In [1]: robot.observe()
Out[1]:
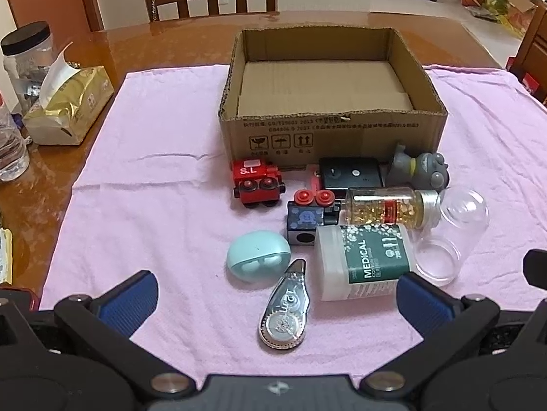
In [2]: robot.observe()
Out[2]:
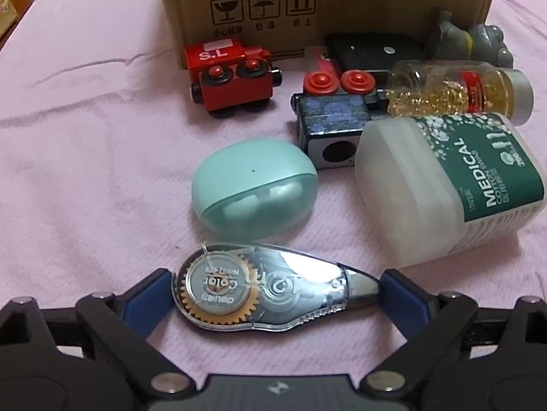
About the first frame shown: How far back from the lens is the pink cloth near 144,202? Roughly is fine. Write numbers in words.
Three hundred ninety-four millimetres.
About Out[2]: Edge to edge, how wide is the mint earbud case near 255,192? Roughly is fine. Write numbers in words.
Fifty-eight millimetres.
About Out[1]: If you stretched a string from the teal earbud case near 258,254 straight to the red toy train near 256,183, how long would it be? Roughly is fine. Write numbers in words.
Eighty-three millimetres.
